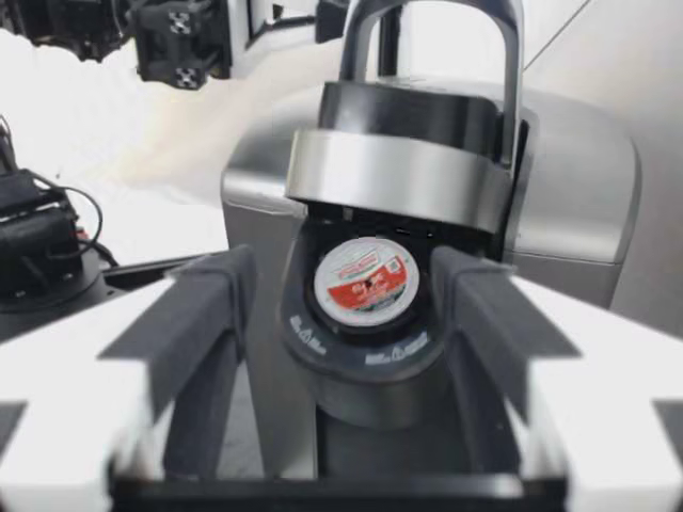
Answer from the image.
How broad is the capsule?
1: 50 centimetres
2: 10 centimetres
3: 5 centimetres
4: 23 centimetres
3
